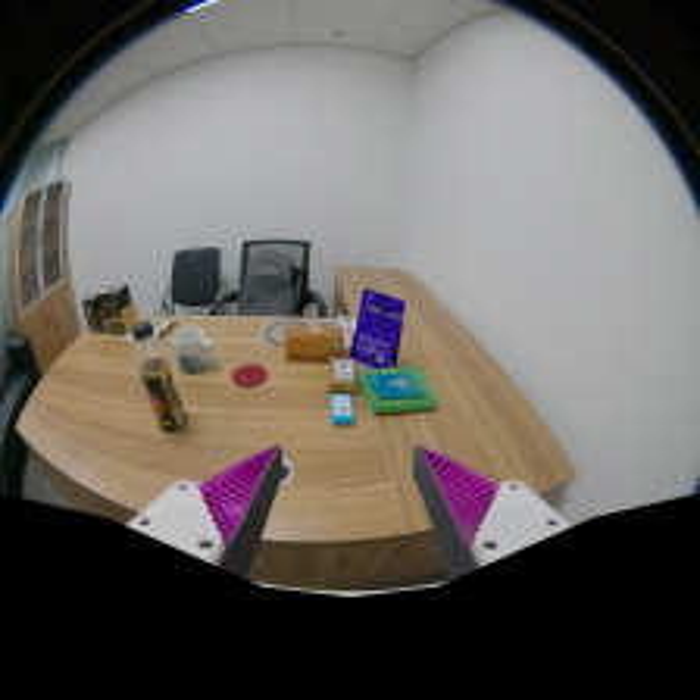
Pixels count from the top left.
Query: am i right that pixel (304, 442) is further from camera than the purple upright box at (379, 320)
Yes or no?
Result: No
